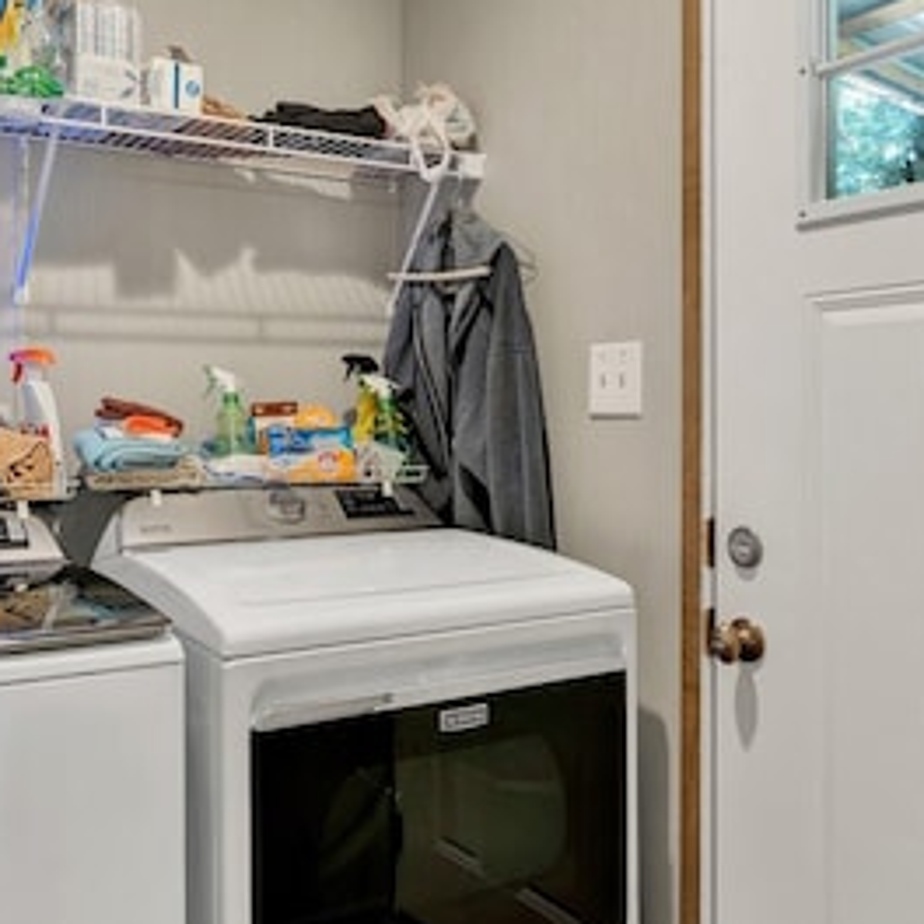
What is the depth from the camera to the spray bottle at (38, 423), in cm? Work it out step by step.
Edges: (38, 344), (53, 493)
Physical span across the line of sight ≈ 27.8 cm
Span in pixels = √((53 − 38)² + (493 − 344)²) = 150 px
Focal length ≈ 1010 px
Depth = focal length × physical span / span in pixels = 1010 × 27.8 / 150 = 187.2 cm
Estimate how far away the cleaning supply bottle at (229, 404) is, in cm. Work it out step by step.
Edges: (224, 368), (228, 454)
Physical span across the line of sight ≈ 17.8 cm
Span in pixels = √((228 − 224)² + (454 − 368)²) = 86 px
Depth = focal length × physical span / span in pixels = 1010 × 17.8 / 86 = 209.0 cm
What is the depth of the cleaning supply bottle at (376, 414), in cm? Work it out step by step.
Edges: (358, 354), (393, 486)
Physical span across the line of sight ≈ 29.2 cm
Span in pixels = √((393 − 358)² + (486 − 354)²) = 137 px
Depth = focal length × physical span / span in pixels = 1010 × 29.2 / 137 = 215.3 cm
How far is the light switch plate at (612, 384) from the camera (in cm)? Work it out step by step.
Edges: (616, 340), (616, 418)
Physical span across the line of sight ≈ 14.3 cm
Span in pixels = 418 − 340 = 78 px
Depth = focal length × physical span / span in pixels = 1010 × 14.3 / 78 = 185.2 cm
